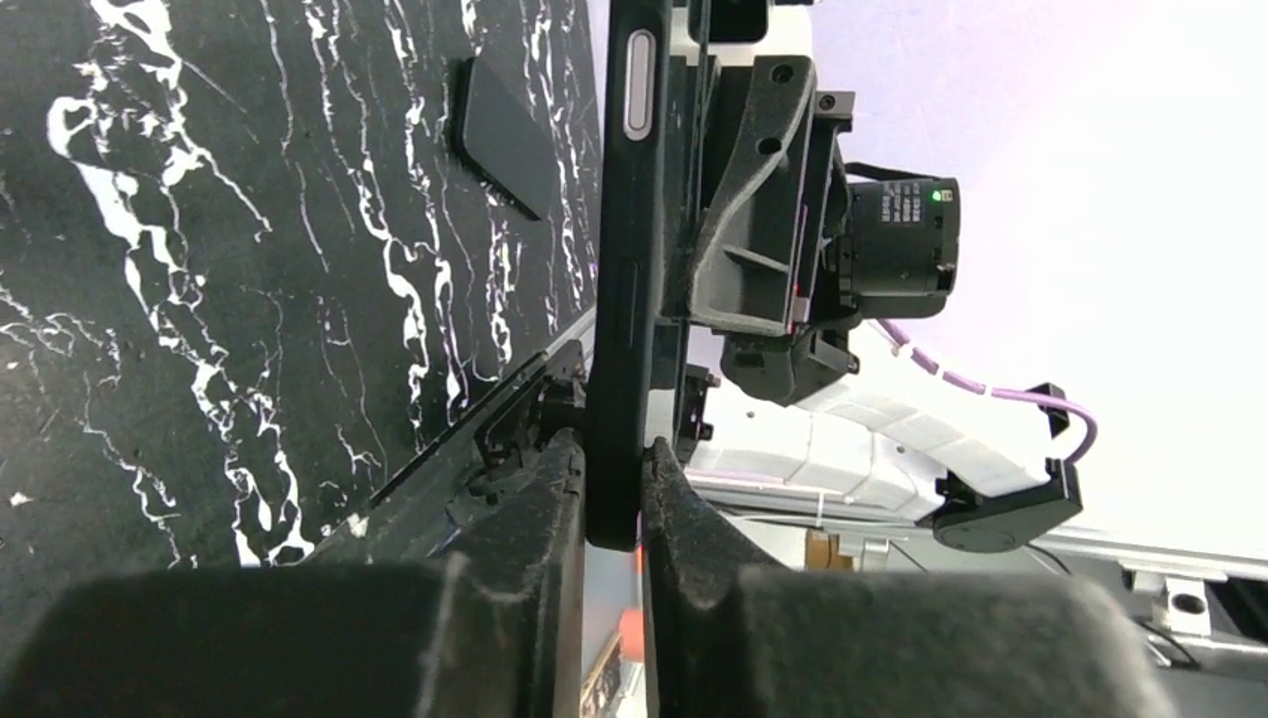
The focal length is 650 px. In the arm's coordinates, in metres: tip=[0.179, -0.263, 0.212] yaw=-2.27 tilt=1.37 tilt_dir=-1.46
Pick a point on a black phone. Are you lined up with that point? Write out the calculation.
Black phone: pixel (504, 142)
Spot straight below the gripper: (24, 403)
Gap right in the image ≈ 0.314 m
Gap up in the image ≈ 0.154 m
Image right, in the arm's axes = (cos(yaw), sin(yaw)) = (cos(-2.27), sin(-2.27)) = (-0.644, -0.765)
Image up, in the arm's axes = (-sin(yaw), cos(yaw)) = (0.765, -0.644)
Move = gap right * image right + gap up * image up = 0.314 * (-0.644, -0.765) + 0.154 * (0.765, -0.644) = (-0.084, -0.339) m
Goal = tip + move = (0.179, -0.263) + (-0.084, -0.339) = (0.095, -0.602) m
Distance to move = sqrt((-0.084)^2 + (-0.339)^2) = 0.349 m
Lined up (within 0.02 m)? 0.349 >= 0.02, so no
